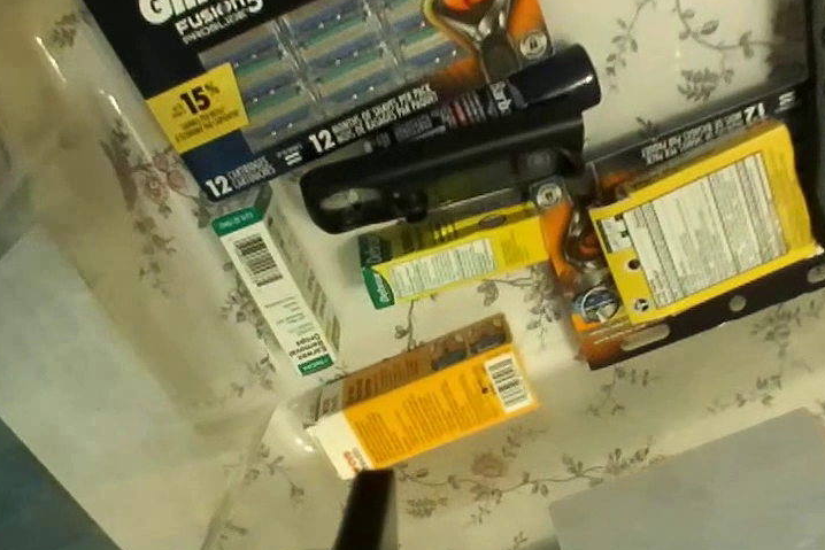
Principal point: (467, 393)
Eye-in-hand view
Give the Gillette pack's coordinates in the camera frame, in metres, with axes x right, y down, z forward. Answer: (-0.094, -0.167, 0.423)
